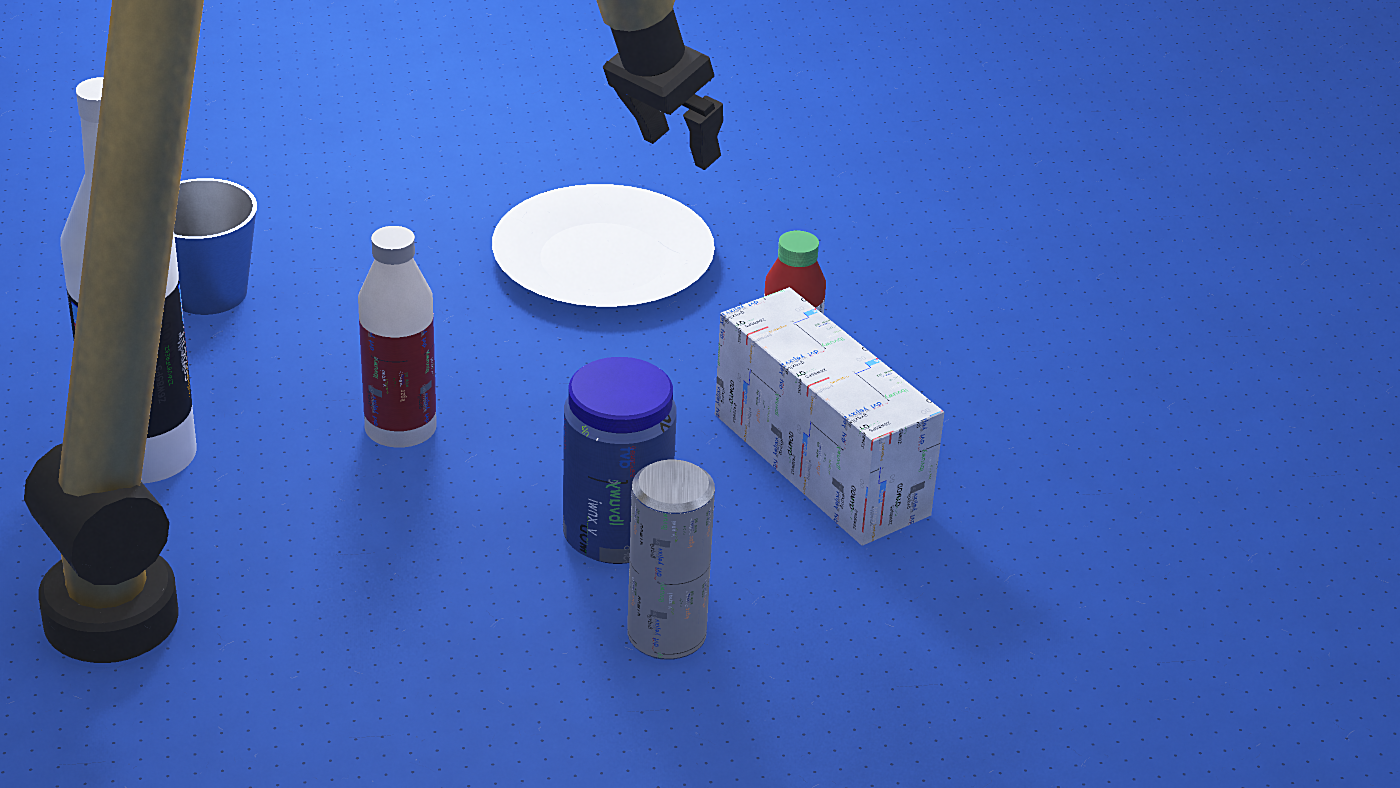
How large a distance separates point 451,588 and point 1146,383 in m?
0.581

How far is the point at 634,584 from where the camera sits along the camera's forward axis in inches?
62.10

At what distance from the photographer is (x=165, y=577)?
1598 millimetres

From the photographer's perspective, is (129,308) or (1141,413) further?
(1141,413)

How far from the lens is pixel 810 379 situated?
5.589 ft

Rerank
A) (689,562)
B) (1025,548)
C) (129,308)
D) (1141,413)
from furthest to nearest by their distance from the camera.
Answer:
(1141,413)
(1025,548)
(689,562)
(129,308)

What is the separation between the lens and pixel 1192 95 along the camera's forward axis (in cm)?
224.6

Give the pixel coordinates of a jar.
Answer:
(612, 449)

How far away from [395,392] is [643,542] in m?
0.285

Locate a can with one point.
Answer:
(670, 558)

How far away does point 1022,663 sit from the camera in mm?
1617

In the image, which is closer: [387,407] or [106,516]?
[106,516]

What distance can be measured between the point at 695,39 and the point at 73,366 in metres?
0.944

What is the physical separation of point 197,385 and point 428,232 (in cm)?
27.0

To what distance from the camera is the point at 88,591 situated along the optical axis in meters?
1.563

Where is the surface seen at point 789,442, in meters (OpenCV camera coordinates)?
(0.065, 0.035, 1.744)

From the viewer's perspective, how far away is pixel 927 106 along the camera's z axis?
2.209 metres

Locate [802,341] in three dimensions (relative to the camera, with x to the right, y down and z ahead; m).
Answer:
(0.074, -0.038, 1.740)

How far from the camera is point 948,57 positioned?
7.497ft
